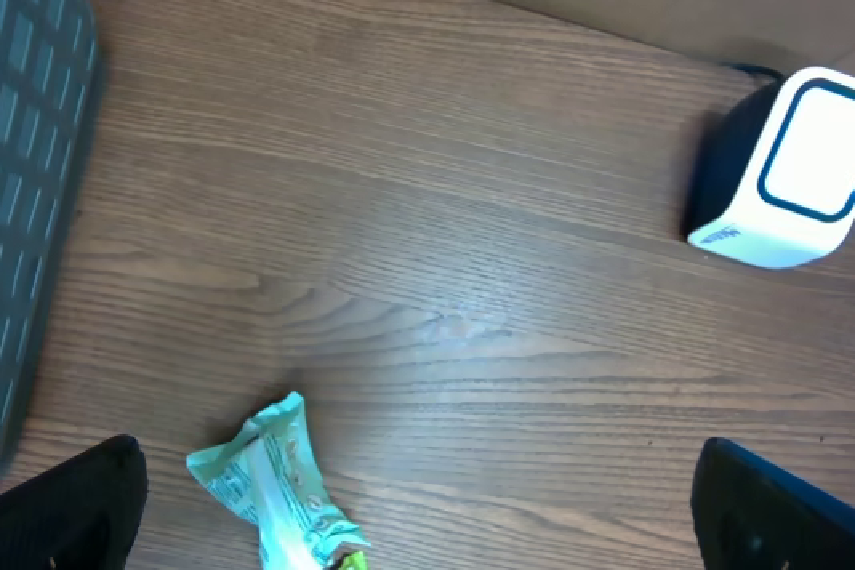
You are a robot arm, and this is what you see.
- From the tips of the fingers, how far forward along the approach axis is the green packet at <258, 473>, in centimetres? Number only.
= 15.9
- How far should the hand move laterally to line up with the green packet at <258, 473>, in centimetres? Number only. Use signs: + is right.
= -9.2
